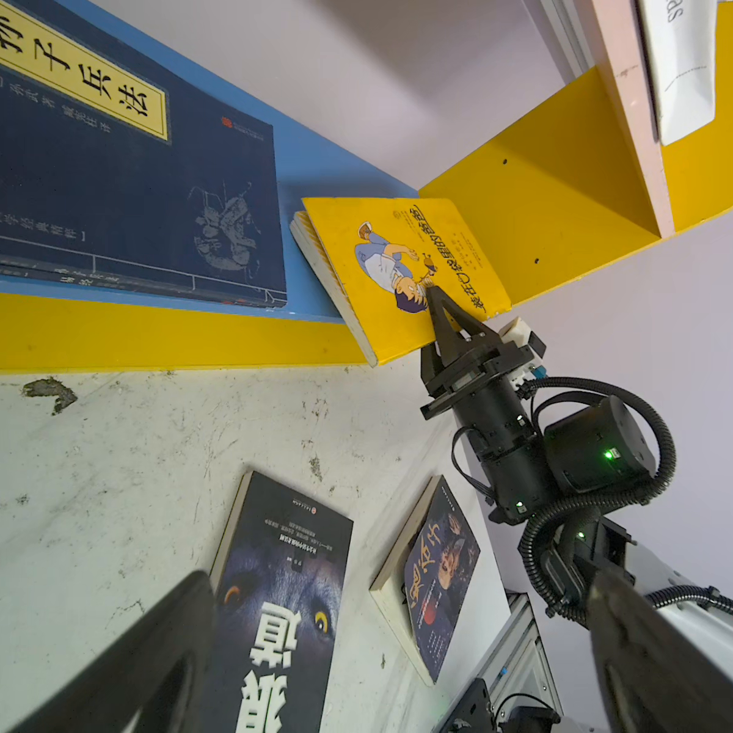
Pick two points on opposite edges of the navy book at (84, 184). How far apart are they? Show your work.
Actual span ~ 13.5 cm
Endpoints: (73, 284), (103, 32)
Span in the image = sqrt((103 - 73)**2 + (284 - 32)**2) = 254 px
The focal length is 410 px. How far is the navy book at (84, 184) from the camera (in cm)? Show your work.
Distance from the camera = focal length * actual span / span in the image = 410 * 13.5 / 254 = 21.8 cm
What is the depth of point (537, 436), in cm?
34.8
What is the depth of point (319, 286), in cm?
37.2
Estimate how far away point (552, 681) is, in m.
0.76
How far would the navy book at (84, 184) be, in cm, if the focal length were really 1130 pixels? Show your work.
Distance from the camera = focal length * actual span / span in the image = 1130 * 13.5 / 254 = 60.1 cm
